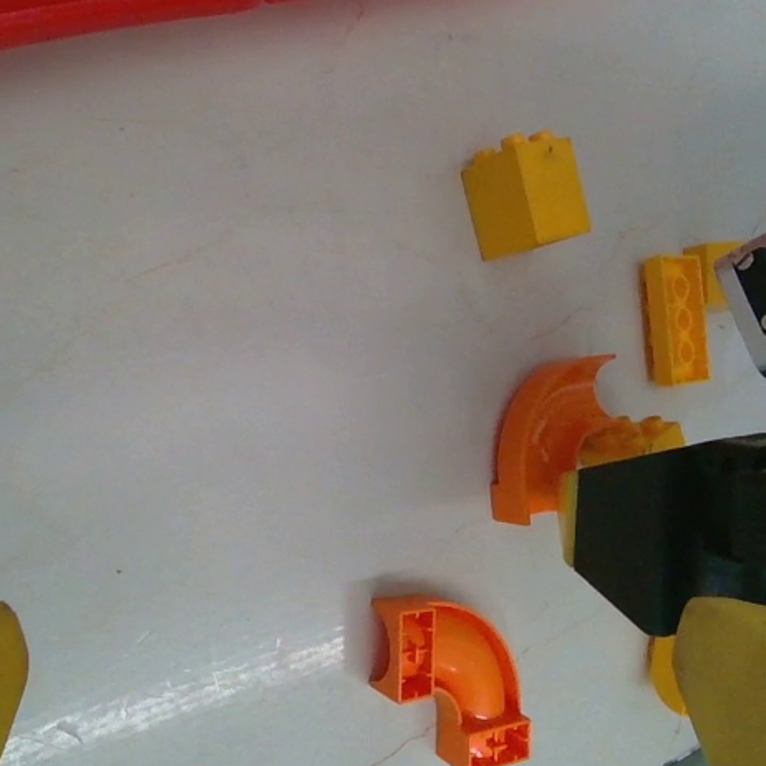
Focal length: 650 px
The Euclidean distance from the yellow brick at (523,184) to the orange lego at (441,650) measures 176 mm.
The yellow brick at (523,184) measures 43 mm across.
